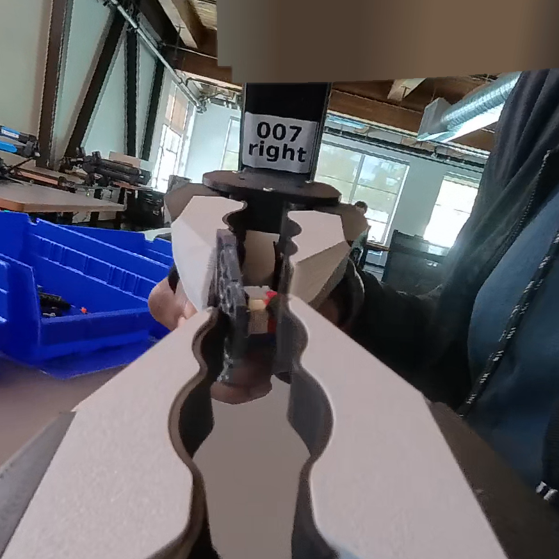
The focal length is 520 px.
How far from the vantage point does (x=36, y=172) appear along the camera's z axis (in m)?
4.020

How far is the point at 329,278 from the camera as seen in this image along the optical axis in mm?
187

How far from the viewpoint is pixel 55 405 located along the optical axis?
0.436m

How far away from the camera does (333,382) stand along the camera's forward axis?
0.099 metres

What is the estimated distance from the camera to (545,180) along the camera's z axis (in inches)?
11.02
